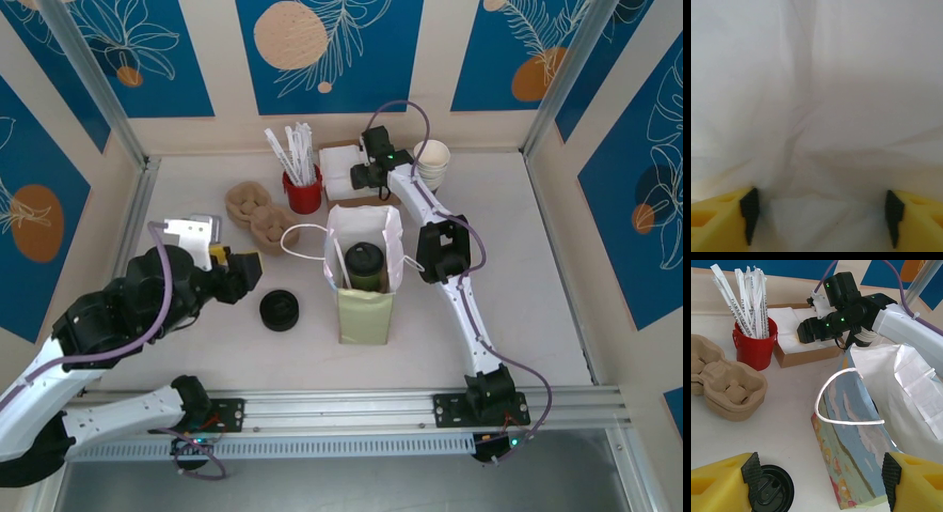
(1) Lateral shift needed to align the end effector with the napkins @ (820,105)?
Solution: Left 1 mm.
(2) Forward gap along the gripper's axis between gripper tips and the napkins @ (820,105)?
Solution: ~13 mm.
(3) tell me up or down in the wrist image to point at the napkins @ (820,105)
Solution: Up.
